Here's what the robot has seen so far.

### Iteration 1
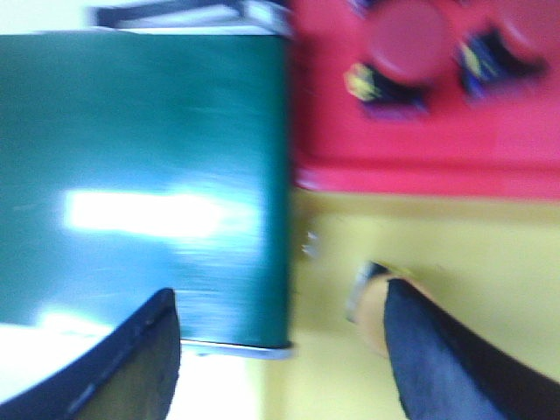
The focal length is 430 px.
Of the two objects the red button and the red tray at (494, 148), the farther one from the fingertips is the red tray.

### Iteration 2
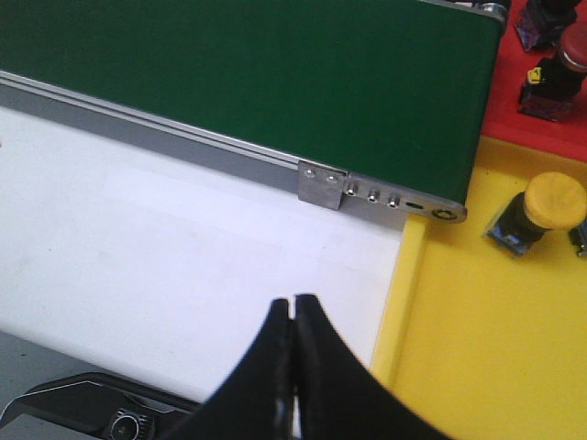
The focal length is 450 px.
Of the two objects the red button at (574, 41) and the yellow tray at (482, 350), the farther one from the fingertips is the red button.
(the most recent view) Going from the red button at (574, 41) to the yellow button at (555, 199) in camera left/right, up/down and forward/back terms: 3.6 centimeters to the left, 11.2 centimeters down and 3.8 centimeters back.
